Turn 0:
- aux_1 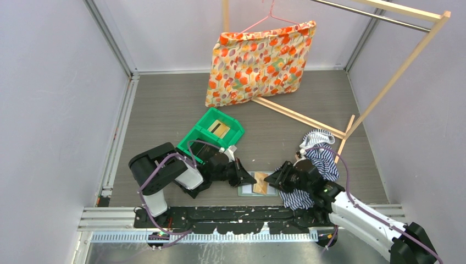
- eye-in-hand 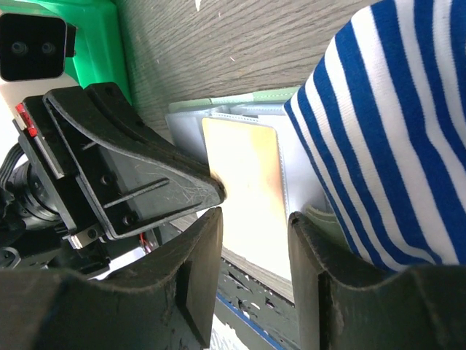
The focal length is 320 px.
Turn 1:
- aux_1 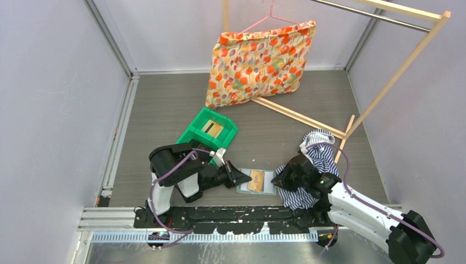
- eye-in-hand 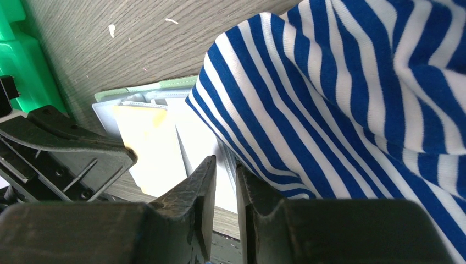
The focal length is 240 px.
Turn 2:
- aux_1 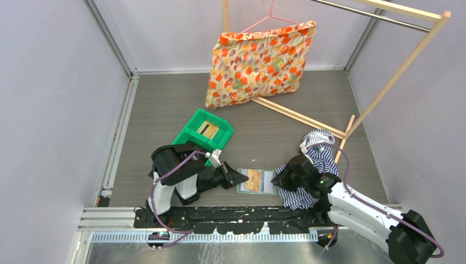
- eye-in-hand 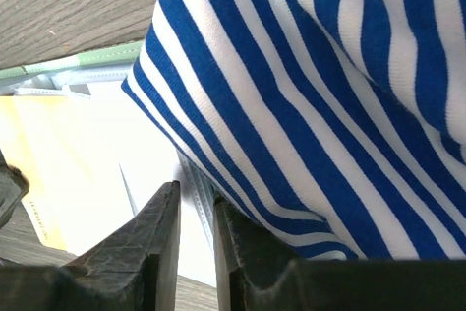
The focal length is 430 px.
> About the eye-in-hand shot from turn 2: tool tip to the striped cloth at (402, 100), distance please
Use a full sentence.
Measured from the fingertips, the striped cloth at (402, 100) is 86 mm away.
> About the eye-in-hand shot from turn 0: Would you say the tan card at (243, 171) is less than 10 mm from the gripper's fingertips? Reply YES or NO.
NO.
